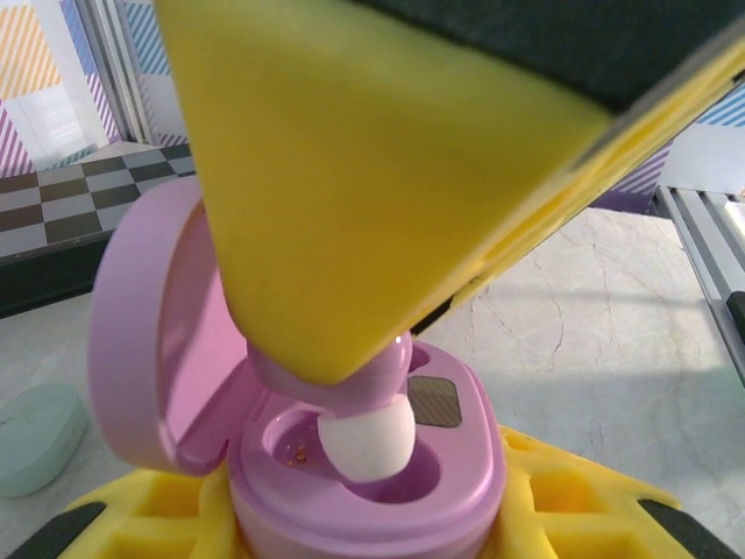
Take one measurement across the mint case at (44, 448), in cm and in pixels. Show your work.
True span ≈ 5.6 cm
Edges: (44, 383), (44, 486)
Apparent span = 486 − 383 = 103 px
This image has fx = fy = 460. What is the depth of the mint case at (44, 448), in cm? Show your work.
Depth = focal length × true span / apparent span = 460 × 5.6 / 103 = 25.0 cm
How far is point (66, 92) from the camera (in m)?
0.604
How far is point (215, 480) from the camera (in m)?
0.065
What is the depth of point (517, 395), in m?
0.290
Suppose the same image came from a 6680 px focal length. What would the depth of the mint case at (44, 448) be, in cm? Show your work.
Depth = focal length × true span / apparent span = 6680 × 5.6 / 103 = 363.2 cm
